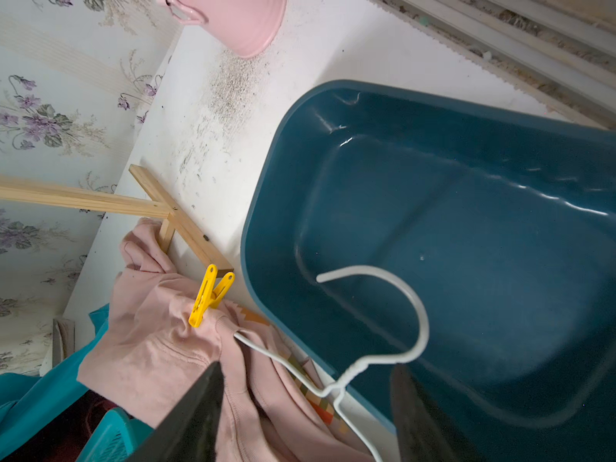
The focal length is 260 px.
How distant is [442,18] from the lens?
0.213m

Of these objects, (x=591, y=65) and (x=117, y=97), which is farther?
(x=117, y=97)

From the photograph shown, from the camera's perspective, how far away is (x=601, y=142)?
10.8 centimetres

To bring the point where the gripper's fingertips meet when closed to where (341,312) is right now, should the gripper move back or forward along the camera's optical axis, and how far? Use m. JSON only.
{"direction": "forward", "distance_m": 0.130}

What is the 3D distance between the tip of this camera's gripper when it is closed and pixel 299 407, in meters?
0.161

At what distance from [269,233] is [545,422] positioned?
21.5cm

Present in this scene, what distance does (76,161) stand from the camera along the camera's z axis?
471 mm

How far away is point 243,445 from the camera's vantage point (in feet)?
0.688

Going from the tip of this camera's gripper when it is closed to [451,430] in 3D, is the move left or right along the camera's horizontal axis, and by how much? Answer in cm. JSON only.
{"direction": "right", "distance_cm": 3.7}

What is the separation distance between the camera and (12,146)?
406 millimetres

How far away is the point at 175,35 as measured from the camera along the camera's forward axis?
433 millimetres

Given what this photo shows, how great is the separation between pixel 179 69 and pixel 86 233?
418mm

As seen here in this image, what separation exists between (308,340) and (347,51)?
0.780 feet

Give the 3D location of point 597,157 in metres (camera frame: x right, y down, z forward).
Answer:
(0.131, -0.031, 0.118)

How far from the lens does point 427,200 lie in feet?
0.642

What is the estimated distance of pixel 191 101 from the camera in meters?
0.375

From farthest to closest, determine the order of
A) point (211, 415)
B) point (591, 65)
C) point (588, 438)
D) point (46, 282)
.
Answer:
point (46, 282) > point (591, 65) > point (588, 438) > point (211, 415)

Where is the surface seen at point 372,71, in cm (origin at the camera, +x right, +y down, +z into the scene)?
(5.7, -13.0, 22.6)

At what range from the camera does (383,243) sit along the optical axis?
21.3cm

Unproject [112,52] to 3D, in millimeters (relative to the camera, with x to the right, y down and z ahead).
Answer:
(-309, -263, 402)

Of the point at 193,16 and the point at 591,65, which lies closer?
the point at 591,65

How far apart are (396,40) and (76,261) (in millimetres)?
761

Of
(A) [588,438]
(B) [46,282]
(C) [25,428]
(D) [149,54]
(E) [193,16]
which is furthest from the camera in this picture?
(B) [46,282]

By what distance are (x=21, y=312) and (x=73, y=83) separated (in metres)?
0.544

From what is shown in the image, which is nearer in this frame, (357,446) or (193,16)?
(357,446)

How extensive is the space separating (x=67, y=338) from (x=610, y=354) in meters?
0.872

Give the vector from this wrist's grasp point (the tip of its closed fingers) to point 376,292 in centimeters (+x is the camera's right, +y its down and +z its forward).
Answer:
(5.7, -0.3, 12.0)
